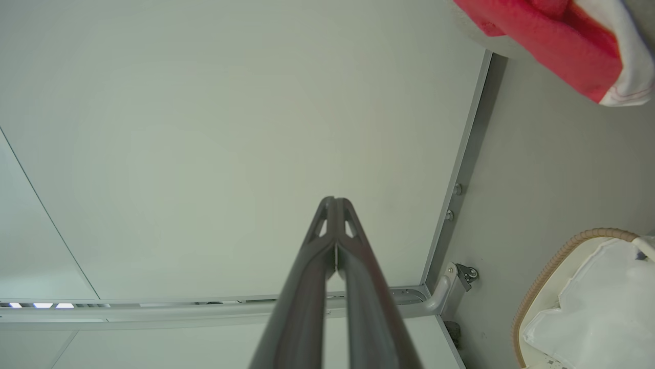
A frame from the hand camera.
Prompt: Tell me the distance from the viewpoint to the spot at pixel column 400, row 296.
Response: 92 centimeters.

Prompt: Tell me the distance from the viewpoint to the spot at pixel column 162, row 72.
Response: 55 centimeters.

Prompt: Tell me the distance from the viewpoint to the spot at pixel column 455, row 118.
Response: 65 centimeters.

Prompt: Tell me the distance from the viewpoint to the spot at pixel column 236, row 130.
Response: 63 centimeters.

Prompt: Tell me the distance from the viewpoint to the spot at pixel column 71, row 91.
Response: 54 centimeters.

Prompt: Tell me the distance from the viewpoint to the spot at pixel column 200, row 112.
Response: 60 centimeters.

